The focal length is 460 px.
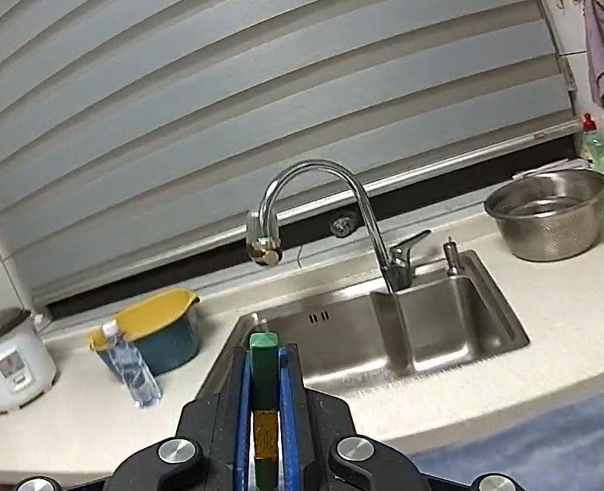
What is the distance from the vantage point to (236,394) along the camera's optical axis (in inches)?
3.98

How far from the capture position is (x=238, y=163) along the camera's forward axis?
1094 mm

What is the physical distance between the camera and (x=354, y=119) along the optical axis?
1031 mm

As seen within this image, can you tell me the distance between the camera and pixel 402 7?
936mm

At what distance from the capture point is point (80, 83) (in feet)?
3.510

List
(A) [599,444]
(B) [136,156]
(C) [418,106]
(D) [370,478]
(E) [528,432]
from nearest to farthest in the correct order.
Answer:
(D) [370,478] < (A) [599,444] < (E) [528,432] < (C) [418,106] < (B) [136,156]

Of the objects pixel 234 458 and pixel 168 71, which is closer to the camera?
pixel 234 458

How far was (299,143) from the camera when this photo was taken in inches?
41.85

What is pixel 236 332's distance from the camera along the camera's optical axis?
40.41 inches

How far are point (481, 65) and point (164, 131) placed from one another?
31.15 inches

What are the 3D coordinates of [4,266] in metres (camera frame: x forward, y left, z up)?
(1.244, 0.949, -0.068)

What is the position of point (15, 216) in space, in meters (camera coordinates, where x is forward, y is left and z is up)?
(1.220, 0.887, 0.092)

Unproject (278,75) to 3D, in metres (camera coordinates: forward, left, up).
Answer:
(1.019, 0.051, 0.396)

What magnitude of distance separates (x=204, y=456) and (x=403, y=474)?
0.037m

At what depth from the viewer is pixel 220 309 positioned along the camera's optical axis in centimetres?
115.6

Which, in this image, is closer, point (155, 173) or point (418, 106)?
point (418, 106)

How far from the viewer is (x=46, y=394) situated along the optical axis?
1012 mm

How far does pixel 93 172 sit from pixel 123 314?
0.400m

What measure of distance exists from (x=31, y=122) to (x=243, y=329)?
0.850 meters

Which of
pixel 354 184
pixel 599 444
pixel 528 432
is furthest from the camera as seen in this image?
pixel 354 184

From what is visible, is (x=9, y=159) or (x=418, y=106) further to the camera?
(x=9, y=159)

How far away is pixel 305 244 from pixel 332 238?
71 mm

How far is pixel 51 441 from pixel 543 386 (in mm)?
882
